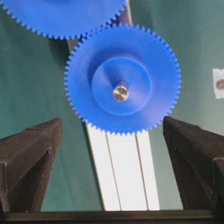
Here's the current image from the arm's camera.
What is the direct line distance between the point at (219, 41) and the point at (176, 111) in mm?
Measured in 3D, the distance from the point at (219, 41) to the point at (176, 111) is 91 millimeters.

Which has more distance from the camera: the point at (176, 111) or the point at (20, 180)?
Out of the point at (20, 180) and the point at (176, 111), the one further from the camera is the point at (176, 111).

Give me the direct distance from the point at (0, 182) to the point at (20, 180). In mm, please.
As the crow flies, the point at (0, 182) to the point at (20, 180) is 34 millimeters.

